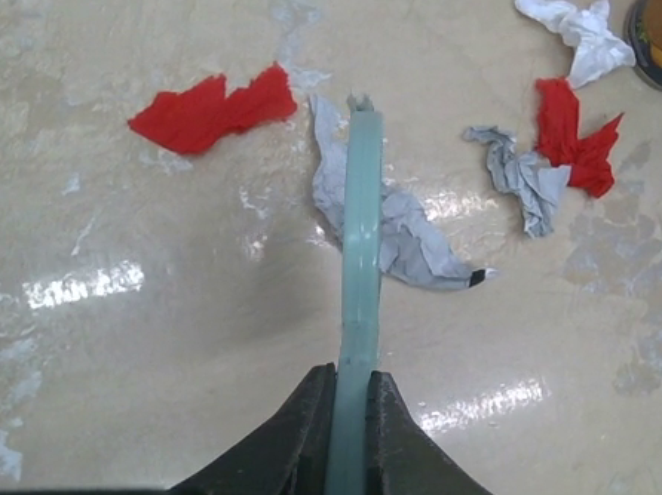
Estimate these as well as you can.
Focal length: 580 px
- Find the real distance, not the image one, between point (70, 200) and point (555, 113).
- 11.4 inches.
- How far is it from point (131, 434) over to point (88, 273)?
- 3.4 inches.
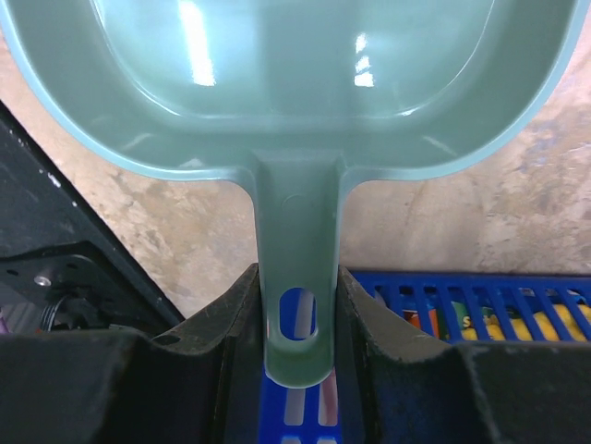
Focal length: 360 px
- Find the real distance, not the image one, between point (127, 266) and point (343, 191).
- 7.1 inches.
- How far is it from point (274, 308) over to point (506, 60)?
- 4.2 inches.
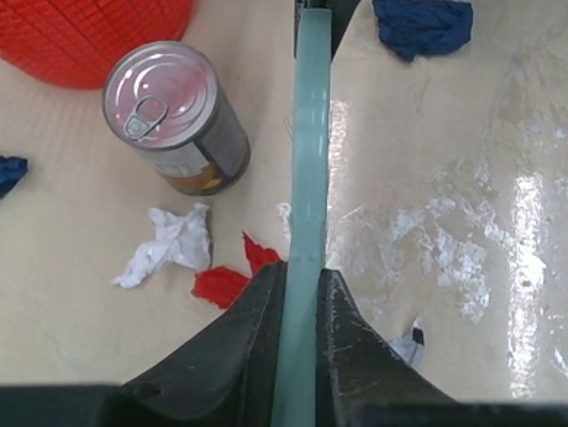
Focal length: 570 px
- Find the real distance, not the image one, between point (349, 201) and point (535, 127).
- 6.3 inches.
- How far is it from point (183, 145) over to point (15, 304)?
- 8.1 inches.
